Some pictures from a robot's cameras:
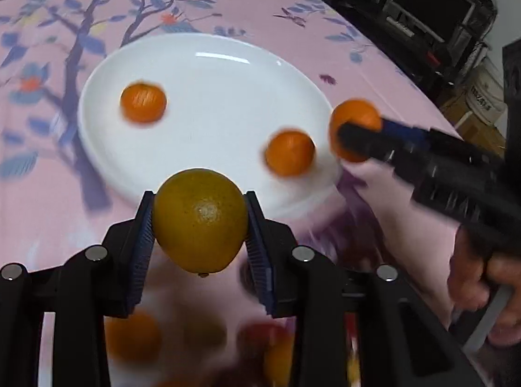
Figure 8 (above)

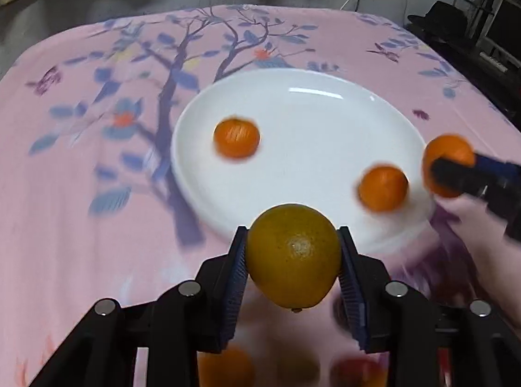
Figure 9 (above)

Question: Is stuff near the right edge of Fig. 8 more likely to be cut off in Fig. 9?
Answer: yes

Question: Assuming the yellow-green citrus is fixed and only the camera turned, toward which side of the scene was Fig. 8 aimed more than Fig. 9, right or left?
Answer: right

